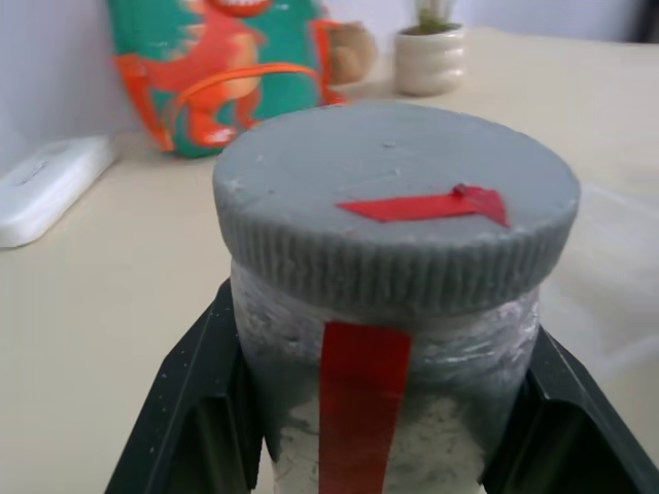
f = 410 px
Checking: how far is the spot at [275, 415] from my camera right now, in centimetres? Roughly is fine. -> 6 centimetres
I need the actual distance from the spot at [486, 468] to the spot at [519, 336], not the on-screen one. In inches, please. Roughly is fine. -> 1 inch
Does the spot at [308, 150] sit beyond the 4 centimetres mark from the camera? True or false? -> true
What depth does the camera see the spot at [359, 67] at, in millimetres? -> 554 millimetres
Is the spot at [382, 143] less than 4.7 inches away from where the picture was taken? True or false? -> true
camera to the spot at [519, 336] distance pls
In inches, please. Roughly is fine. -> 2 inches
